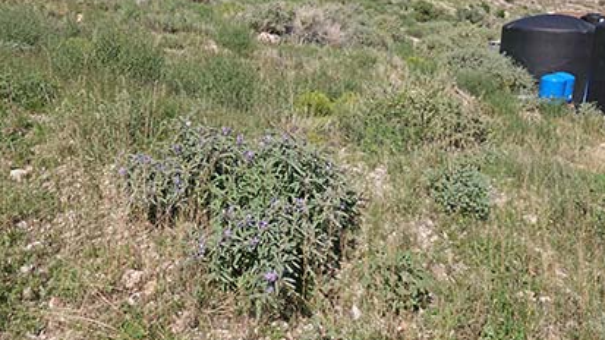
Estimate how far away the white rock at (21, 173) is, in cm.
319.1
